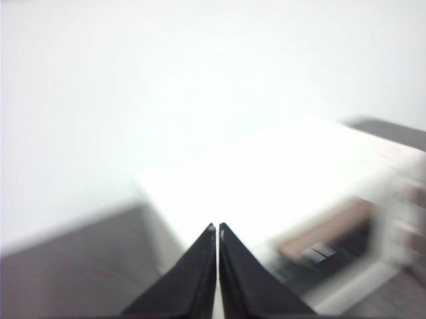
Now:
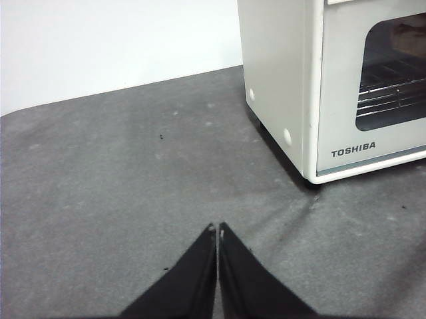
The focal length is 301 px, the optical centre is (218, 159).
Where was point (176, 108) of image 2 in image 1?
[81, 260]
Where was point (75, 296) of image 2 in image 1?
out of view
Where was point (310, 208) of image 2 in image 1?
out of view
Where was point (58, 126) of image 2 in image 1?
out of view
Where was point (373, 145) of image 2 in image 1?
out of view
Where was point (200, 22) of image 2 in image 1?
[98, 165]
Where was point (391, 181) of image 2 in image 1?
out of view
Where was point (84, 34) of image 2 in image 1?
out of view
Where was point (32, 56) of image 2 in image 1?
out of view
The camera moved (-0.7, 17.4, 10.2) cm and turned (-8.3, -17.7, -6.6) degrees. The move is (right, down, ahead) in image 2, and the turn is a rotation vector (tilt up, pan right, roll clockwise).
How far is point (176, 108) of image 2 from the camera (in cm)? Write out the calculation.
Match in image 1: (81, 260)
Lens distortion: small
Corrected for the turn = (81, 260) rotated by (8.3, 17.7, 6.6) degrees = (178, 197)
Parallax in y = 197 - 108 = 89 px
Pixels from centre = 197 - 159 = 38 px
Depth = (focal length * move down - pixels from centre * move ahead) / parallax = (301 * 17.4 - 38 * 10.2) / 89 = (5237.4 - 387.6) / 89 = 4849.8 / 89 = 54.5 cm
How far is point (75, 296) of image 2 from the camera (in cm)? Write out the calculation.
Match in image 1: out of view, so can't triangulate
Depth ~ 24.2 cm
